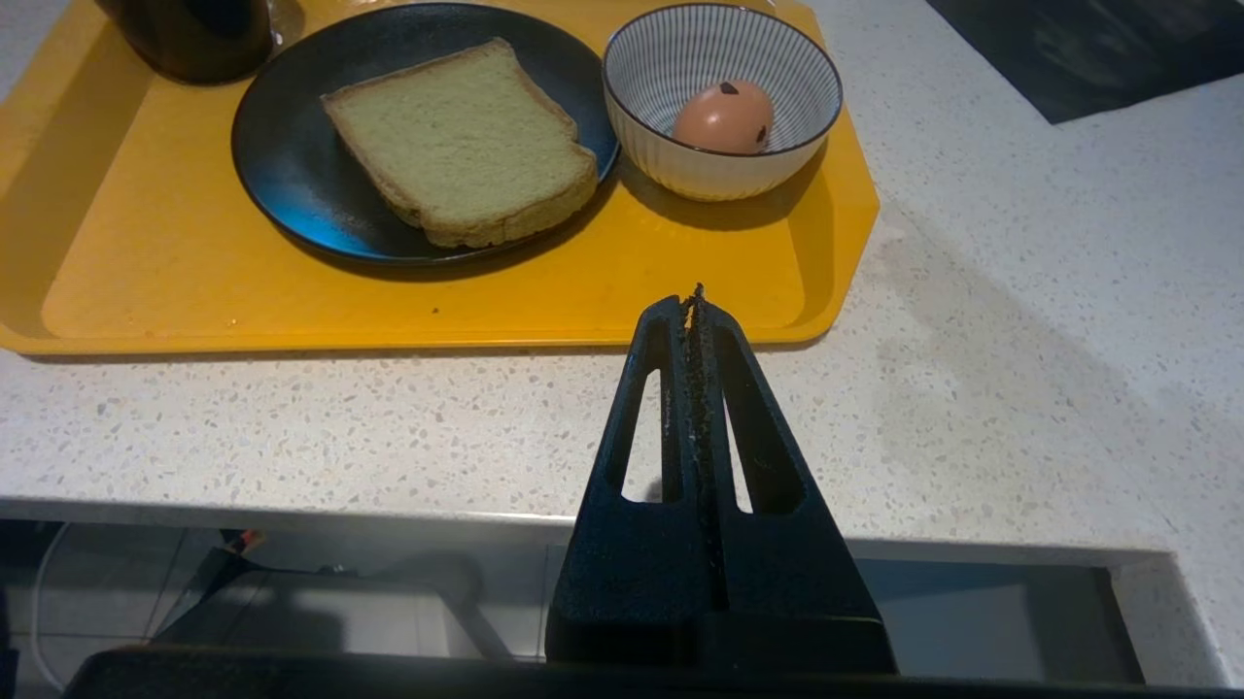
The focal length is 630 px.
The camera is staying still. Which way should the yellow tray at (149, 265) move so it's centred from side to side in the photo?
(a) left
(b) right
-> (b) right
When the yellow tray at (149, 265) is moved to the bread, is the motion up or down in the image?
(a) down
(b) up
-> (b) up
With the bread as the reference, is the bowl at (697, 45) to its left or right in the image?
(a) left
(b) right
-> (b) right
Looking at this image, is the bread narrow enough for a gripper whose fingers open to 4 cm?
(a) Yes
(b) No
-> (b) No
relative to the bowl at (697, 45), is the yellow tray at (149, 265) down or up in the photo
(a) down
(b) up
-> (a) down
